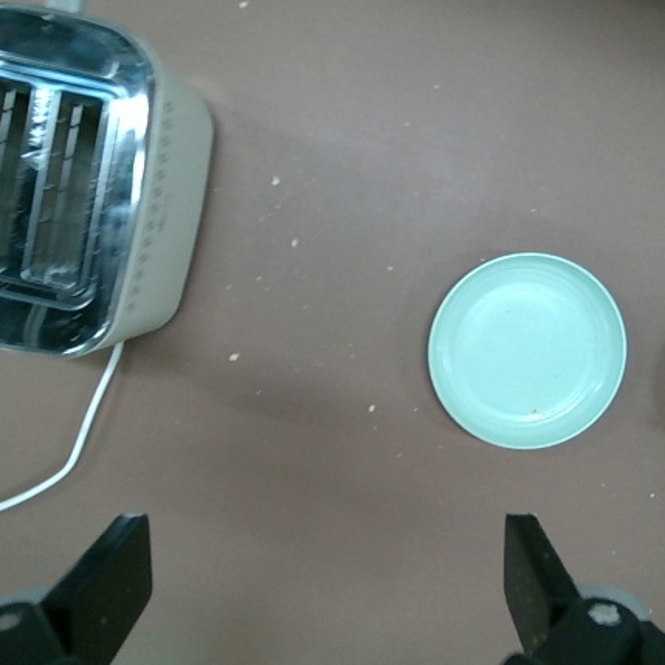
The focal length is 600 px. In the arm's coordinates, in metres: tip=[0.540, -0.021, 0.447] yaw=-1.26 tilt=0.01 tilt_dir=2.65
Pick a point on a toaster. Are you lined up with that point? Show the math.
Toaster: at (64, 199)
Where the gripper would land: (362, 318)
Error right in the image ≈ -0.221 m
Error up in the image ≈ 0.114 m
Image right, in the arm's axes = (cos(yaw), sin(yaw)) = (cos(-1.26), sin(-1.26)) = (0.306, -0.952)
Image up, in the arm's axes = (-sin(yaw), cos(yaw)) = (0.952, 0.306)
Move = error right * image right + error up * image up = -0.221 * (0.306, -0.952) + 0.114 * (0.952, 0.306) = (0.041, 0.245) m
Goal = tip + move = (0.540, -0.021) + (0.041, 0.245) = (0.581, 0.224) m
Length of the move = sqrt(0.041^2 + 0.245^2) = 0.248 m
Lined up (within 0.02 m)? 0.248 >= 0.02, so no
